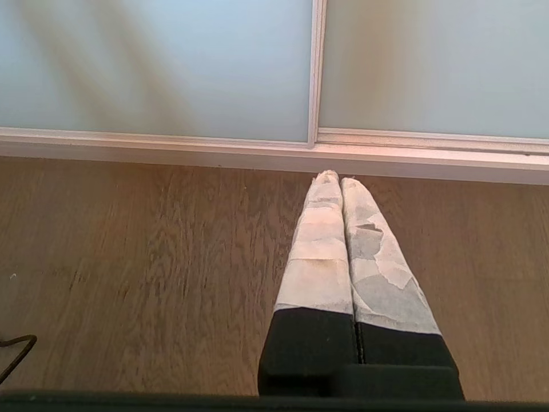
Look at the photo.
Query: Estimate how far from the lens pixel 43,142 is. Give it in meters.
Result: Its depth is about 0.818 meters.
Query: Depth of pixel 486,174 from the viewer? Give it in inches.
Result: Around 29.6 inches.
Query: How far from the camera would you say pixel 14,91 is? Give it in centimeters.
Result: Close to 70.1 centimeters.
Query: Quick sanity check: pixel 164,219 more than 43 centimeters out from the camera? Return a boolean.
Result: True
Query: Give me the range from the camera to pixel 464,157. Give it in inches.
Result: 28.2 inches from the camera.
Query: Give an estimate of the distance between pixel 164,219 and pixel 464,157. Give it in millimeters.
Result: It comes to 624 millimeters.
